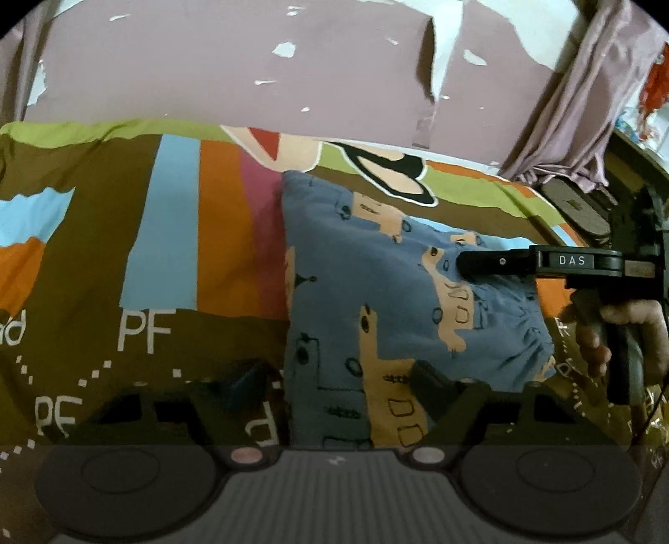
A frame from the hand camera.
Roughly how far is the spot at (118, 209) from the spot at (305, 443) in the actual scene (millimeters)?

209 millimeters

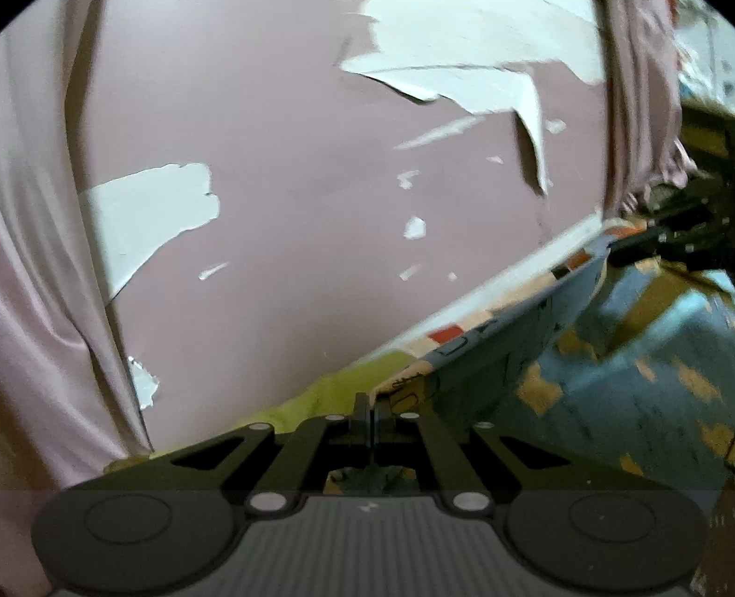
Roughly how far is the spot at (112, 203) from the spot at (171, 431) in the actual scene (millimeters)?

236 millimeters

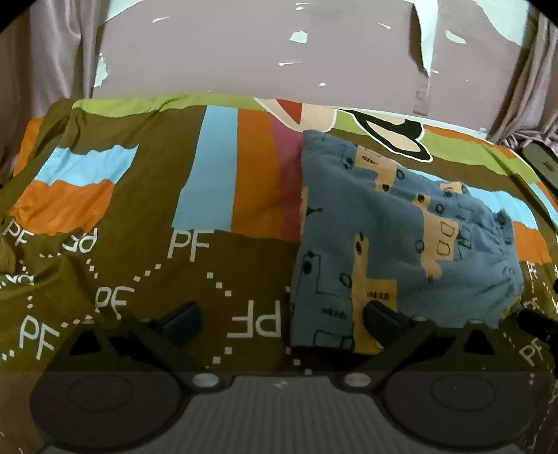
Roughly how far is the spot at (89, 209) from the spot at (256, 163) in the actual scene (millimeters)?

174 millimeters

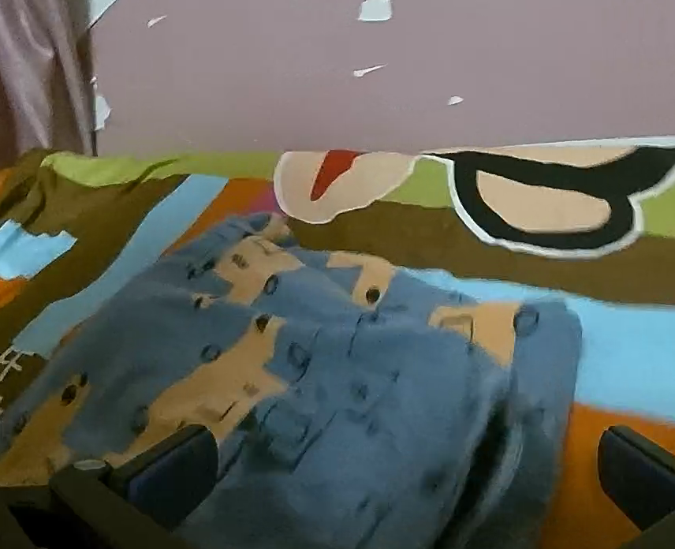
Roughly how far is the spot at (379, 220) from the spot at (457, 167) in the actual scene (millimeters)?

68 millimeters

